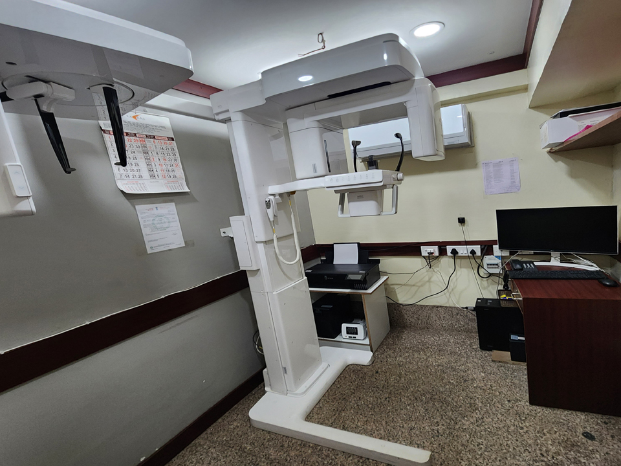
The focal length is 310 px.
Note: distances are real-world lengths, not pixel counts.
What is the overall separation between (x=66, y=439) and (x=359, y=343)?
1.73m

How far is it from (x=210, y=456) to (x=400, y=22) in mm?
2402

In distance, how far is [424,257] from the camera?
2553mm

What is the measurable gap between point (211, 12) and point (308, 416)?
206cm

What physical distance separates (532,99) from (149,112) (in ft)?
7.46

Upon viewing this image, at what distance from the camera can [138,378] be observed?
1558 mm

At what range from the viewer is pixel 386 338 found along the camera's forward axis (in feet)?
8.37

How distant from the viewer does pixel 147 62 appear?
744mm

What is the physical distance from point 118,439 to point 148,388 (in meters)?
0.23

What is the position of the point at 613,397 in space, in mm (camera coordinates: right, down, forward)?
(1472, 799, 1434)

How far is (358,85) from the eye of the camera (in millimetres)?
1232

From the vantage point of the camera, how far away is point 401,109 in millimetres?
1335

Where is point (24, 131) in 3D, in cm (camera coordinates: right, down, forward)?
(-114, -41, 128)

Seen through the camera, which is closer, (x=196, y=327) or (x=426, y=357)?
(x=196, y=327)

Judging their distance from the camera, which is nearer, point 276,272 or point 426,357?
point 276,272

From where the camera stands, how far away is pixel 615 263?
6.05ft

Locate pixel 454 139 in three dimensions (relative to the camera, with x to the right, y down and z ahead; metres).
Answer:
(1.00, -0.64, 2.09)

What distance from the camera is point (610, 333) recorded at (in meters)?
1.39

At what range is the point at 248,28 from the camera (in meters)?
1.39

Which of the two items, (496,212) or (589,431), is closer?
(589,431)

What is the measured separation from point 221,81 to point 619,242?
8.55 feet
